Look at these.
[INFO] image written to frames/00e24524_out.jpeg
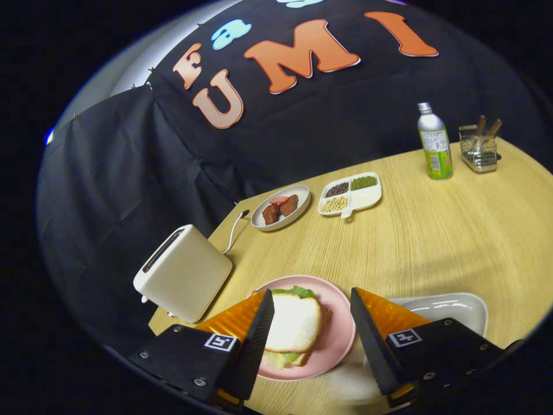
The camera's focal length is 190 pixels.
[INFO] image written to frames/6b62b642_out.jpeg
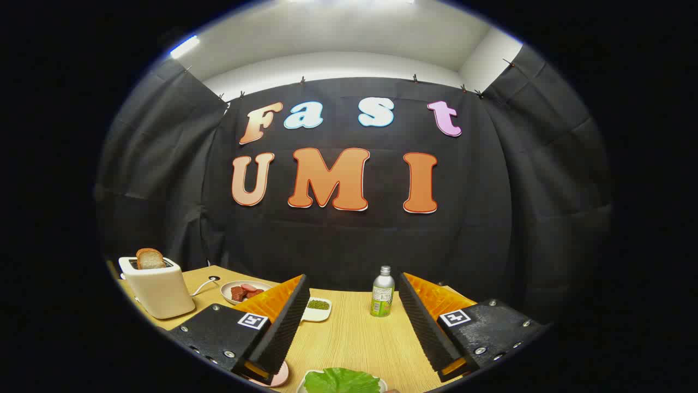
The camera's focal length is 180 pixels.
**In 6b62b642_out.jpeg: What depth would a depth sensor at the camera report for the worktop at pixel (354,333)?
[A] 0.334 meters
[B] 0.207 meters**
A

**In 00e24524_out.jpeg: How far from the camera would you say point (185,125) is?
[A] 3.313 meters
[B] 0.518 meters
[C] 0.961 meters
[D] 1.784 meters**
C

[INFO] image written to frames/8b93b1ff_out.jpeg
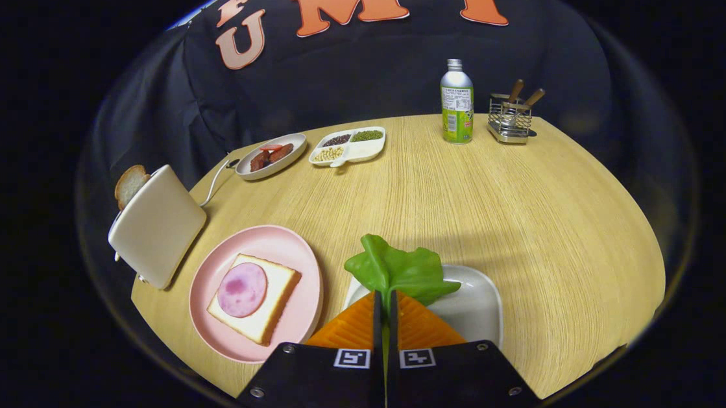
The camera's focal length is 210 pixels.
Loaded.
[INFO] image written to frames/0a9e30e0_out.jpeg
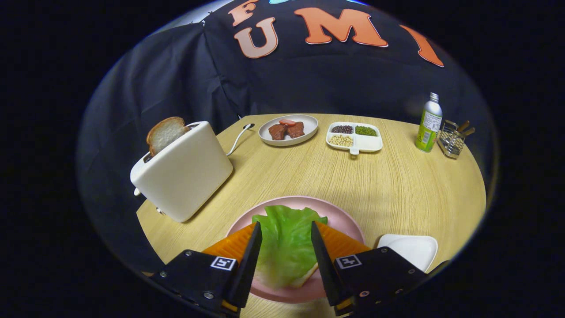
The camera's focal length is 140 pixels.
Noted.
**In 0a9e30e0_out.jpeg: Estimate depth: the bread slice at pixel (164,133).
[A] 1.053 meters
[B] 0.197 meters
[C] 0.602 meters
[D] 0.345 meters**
B

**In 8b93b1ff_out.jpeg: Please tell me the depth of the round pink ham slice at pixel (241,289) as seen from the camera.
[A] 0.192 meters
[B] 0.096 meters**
A

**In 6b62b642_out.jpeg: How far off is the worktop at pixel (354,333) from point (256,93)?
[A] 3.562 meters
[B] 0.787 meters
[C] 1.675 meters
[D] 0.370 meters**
C

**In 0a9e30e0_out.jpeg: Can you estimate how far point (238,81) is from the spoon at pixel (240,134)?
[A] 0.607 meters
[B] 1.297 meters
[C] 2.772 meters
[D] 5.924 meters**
A

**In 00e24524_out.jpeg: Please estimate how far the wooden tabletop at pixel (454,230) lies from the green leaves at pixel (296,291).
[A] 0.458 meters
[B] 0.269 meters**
B

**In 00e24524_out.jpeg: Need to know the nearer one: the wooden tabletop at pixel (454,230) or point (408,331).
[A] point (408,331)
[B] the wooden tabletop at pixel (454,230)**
A

